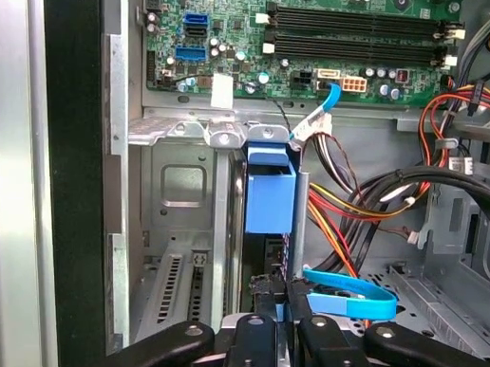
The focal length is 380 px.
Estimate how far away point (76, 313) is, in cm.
14.8
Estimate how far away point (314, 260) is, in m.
0.34
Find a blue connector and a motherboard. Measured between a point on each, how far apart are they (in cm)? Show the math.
Blue connector: at (185, 53), depth: about 28.6 cm
Motherboard: at (291, 10), depth: about 28.3 cm
Difference in the image plane: about 8.6 cm
Depth difference = 28.6 - 28.3 = 0.3 cm
Distance = sqrt(difference in the image plane^2 + depth difference^2) = sqrt(8.6^2 + 0.3^2) = 8.6 cm
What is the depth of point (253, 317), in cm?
11.8
